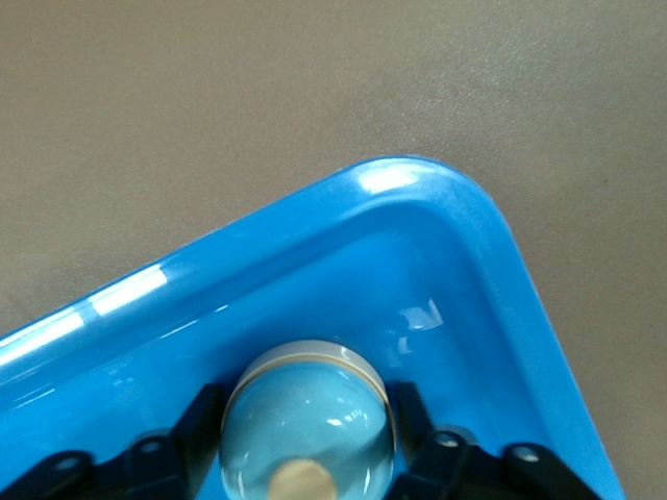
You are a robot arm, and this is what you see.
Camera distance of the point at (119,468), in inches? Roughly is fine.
4 inches
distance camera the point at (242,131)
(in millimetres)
148 millimetres
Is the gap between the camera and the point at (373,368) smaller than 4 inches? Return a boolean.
false
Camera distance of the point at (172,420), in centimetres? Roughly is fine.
15 centimetres
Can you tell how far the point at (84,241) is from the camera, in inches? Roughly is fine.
6 inches
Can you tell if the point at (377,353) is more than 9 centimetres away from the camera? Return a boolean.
true
